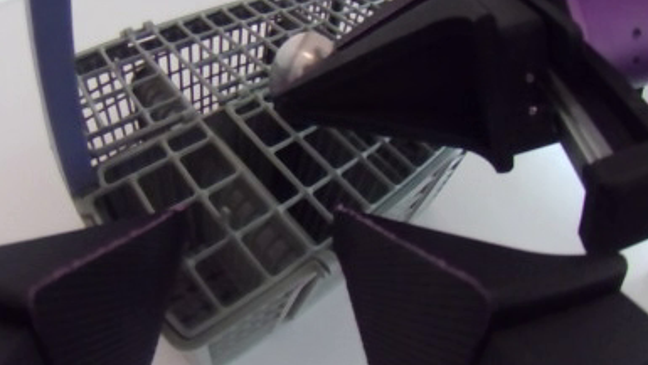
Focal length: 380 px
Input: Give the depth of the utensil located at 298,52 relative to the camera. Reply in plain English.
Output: From the lens, the utensil located at 298,52 is about 13.9 cm away.
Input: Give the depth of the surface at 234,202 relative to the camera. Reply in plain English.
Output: From the lens, the surface at 234,202 is about 12.8 cm away.
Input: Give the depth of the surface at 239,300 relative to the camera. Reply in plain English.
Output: From the lens, the surface at 239,300 is about 10.6 cm away.
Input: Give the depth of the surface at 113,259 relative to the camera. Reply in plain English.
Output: From the lens, the surface at 113,259 is about 6.2 cm away.
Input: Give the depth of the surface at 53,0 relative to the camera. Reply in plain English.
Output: From the lens, the surface at 53,0 is about 6.2 cm away.
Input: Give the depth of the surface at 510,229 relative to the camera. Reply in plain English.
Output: From the lens, the surface at 510,229 is about 29.8 cm away.
